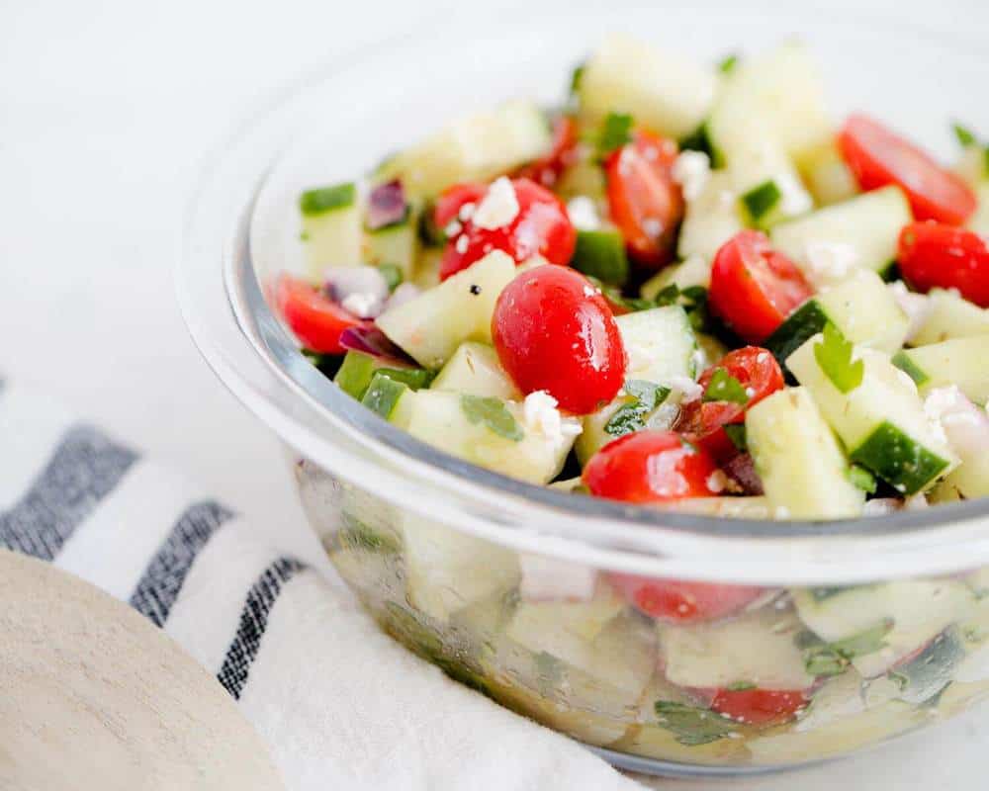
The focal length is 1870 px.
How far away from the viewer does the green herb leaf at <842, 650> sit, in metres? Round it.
0.28
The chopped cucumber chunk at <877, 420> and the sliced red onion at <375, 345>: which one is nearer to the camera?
chopped cucumber chunk
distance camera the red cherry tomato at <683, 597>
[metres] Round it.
0.27
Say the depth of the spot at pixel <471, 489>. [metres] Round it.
0.27
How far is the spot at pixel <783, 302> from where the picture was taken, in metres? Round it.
0.34
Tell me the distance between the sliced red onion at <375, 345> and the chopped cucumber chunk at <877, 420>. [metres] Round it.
0.09
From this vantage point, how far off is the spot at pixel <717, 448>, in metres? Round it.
0.30
